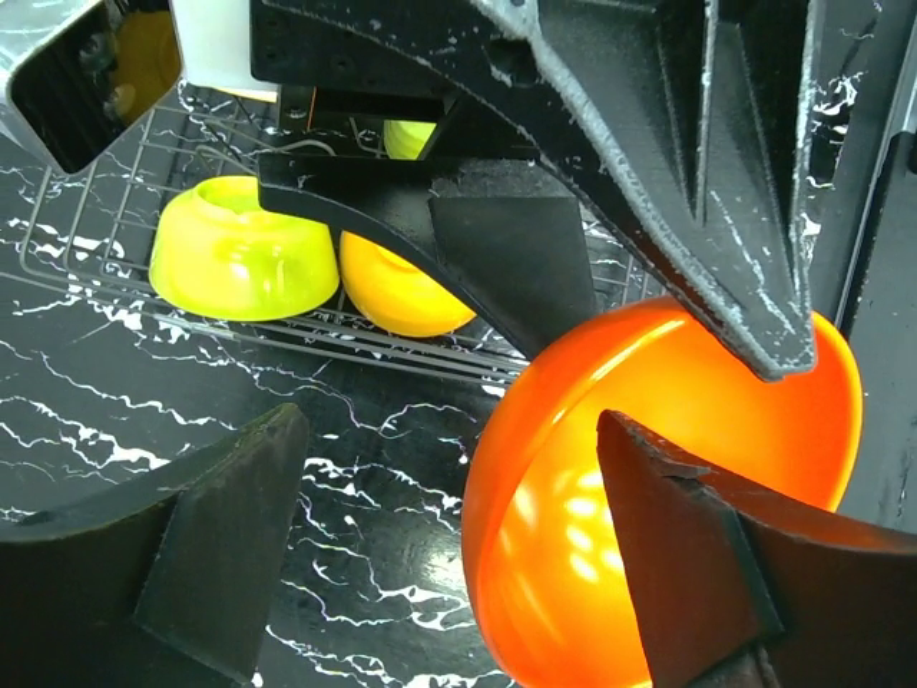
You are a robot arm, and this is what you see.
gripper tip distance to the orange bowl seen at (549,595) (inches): 2.4
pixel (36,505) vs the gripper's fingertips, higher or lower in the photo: lower
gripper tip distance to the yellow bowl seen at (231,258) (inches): 8.2
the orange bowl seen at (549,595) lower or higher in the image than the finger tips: lower
